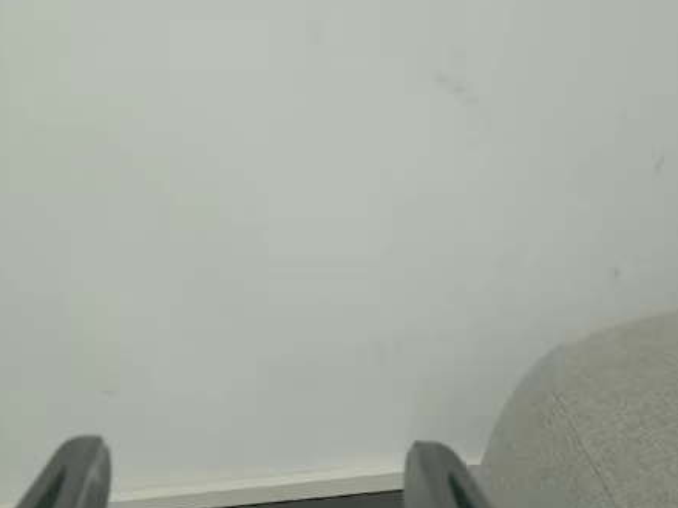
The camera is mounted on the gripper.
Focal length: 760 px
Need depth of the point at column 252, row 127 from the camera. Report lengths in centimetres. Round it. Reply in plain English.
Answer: I'd estimate 65cm.
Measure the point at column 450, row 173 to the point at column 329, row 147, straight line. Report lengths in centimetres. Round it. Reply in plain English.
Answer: Best guess: 10cm.
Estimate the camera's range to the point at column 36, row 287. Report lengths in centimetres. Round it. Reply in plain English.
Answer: Its depth is about 69cm.
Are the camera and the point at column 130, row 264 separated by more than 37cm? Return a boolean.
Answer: True
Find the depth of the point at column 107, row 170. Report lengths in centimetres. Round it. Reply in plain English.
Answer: 65cm, roughly.
